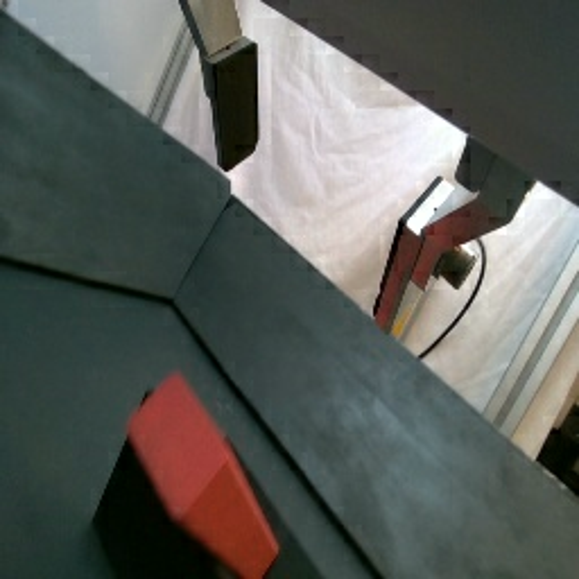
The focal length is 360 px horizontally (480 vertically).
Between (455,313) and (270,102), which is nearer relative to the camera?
(455,313)

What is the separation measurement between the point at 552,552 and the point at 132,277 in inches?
20.97

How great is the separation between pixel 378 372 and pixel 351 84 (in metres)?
0.462

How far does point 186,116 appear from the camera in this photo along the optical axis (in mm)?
941

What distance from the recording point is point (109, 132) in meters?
0.471

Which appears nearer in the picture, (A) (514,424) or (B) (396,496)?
(B) (396,496)

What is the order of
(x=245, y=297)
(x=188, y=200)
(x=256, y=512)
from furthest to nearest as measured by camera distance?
1. (x=188, y=200)
2. (x=245, y=297)
3. (x=256, y=512)

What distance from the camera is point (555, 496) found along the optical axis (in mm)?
377

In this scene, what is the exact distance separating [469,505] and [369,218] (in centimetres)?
37.9

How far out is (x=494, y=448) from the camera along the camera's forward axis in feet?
1.330

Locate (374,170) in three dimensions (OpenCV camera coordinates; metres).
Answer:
(0.168, -0.167, 0.650)

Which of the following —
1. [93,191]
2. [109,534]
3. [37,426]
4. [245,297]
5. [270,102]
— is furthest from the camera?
[270,102]

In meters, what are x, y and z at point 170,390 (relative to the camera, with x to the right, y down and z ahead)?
(-0.047, 0.031, 0.150)

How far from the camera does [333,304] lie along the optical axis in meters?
0.525

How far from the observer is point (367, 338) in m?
0.491

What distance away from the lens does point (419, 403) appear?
1.431ft

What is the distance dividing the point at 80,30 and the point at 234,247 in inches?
23.22

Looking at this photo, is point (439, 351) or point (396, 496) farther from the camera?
point (439, 351)

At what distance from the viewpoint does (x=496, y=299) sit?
52.3cm

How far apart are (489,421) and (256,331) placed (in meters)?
0.307

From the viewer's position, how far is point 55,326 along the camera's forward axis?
337 millimetres

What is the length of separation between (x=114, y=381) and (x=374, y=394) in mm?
297

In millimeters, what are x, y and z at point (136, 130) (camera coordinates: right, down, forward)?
(-211, -176, 509)
